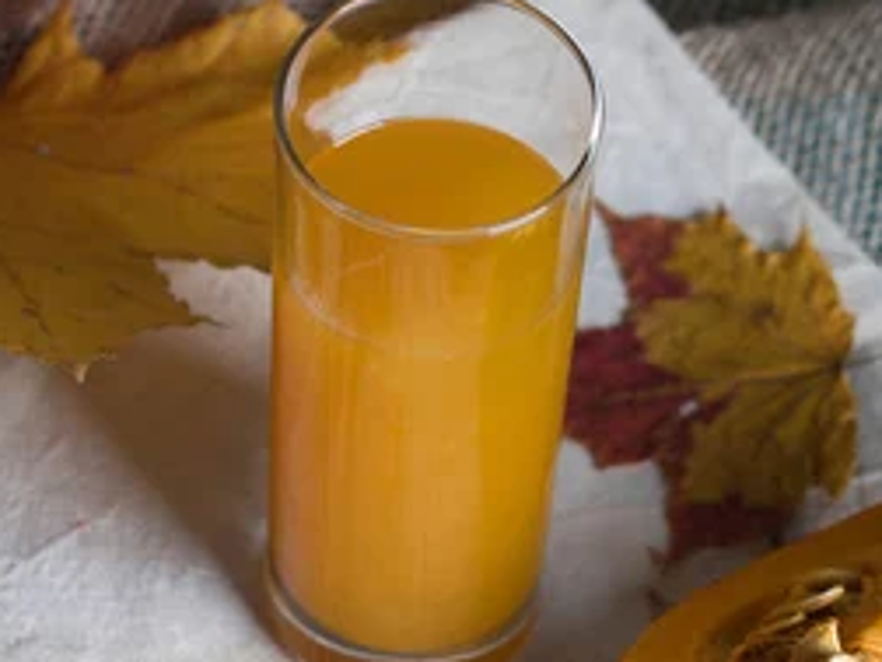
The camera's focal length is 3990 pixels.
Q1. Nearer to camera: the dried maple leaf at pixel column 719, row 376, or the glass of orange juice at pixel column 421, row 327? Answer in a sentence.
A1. The glass of orange juice sits closer.

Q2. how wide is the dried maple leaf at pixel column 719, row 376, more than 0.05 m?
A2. yes

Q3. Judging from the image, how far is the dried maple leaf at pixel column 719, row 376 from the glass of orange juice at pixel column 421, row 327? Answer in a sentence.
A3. They're about 0.127 m apart.

